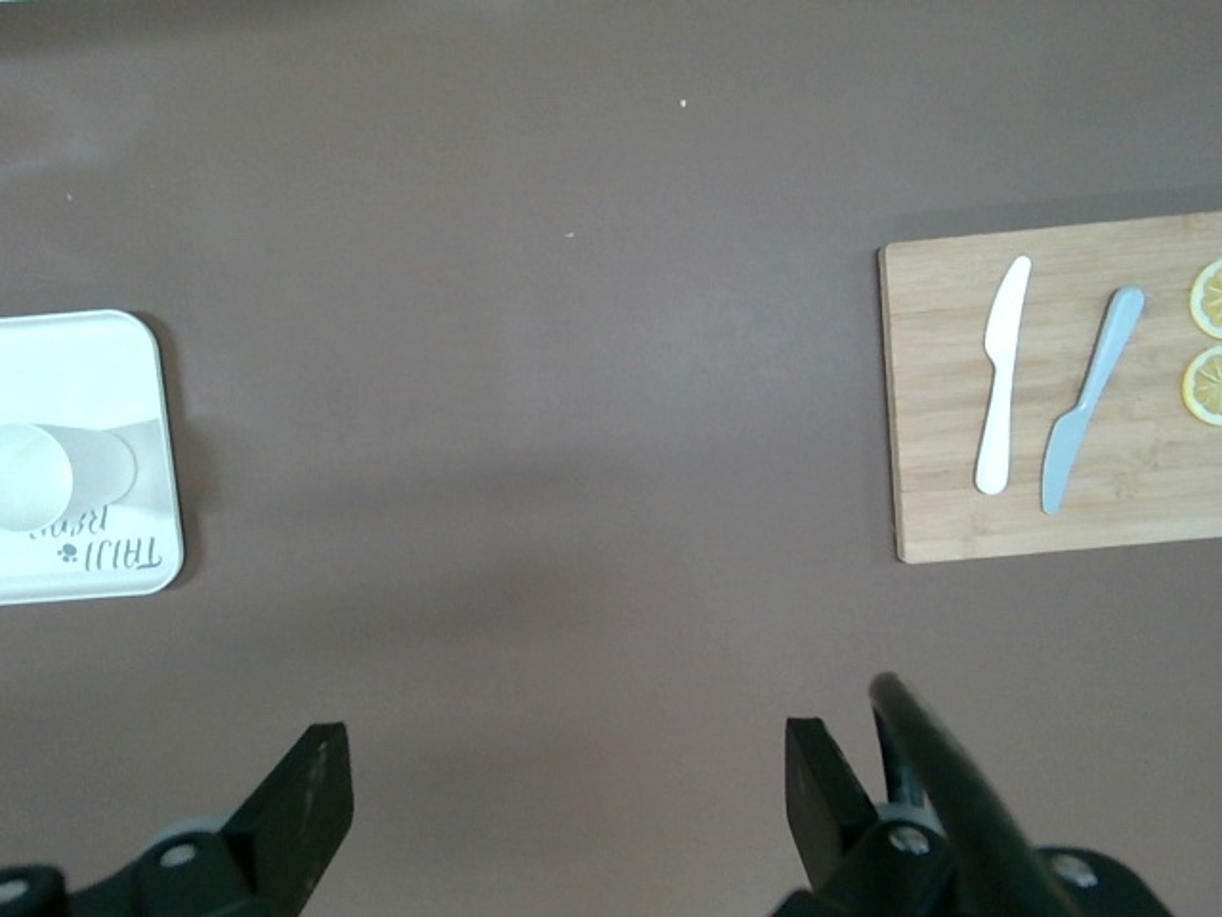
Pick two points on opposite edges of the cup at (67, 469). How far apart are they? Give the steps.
Physical span ≈ 6.1 cm
Edge pixels: (67, 428), (67, 516)
Apparent span = 516 - 428 = 88 px
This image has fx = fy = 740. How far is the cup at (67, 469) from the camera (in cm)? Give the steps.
Distance = focal length × physical span / apparent span = 740 × 6.1 / 88 = 51.3 cm
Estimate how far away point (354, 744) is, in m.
0.587
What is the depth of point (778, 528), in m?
0.565
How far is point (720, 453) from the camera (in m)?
0.561
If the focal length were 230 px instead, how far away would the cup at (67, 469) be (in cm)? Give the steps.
Distance = focal length × physical span / apparent span = 230 × 6.1 / 88 = 15.9 cm
